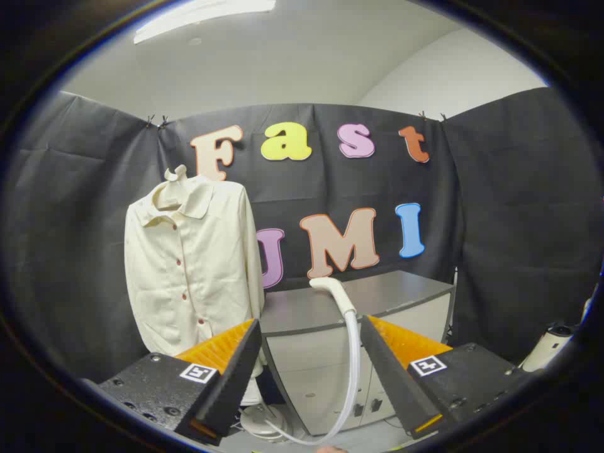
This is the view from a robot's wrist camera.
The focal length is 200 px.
The distance between the lens and the point at column 476, row 216 is 75 cm.
The z-distance from the camera to the point at column 457, row 115 is 69 cm.
The point at column 337, row 359 appears at a camera distance of 40 cm.
The camera is separated from the point at column 391, row 167 by 88 cm.
